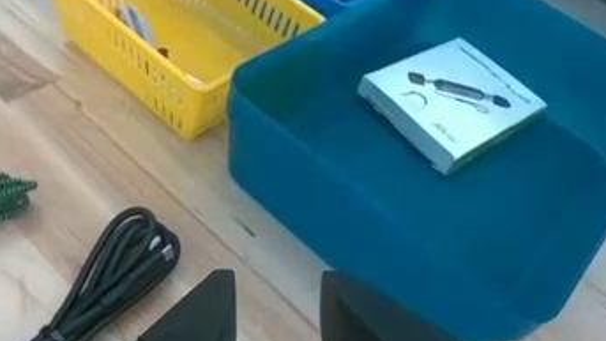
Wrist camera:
- more distant: the spot at 467,62 or the spot at 129,325: spot at 467,62
- direct distance the spot at 467,62–the spot at 129,325 (centimeters): 30.9
- which nearer the spot at 424,121 or the spot at 163,223: spot at 163,223
- Distance (the spot at 523,143, the spot at 424,121) (centimeters): 9.1
- the spot at 582,269 vs the spot at 454,75 nearer camera: spot at 582,269
- the spot at 523,143 camera distance (centimeters): 42.9
- the spot at 582,269 to the spot at 454,75 dist (centimeters): 19.5
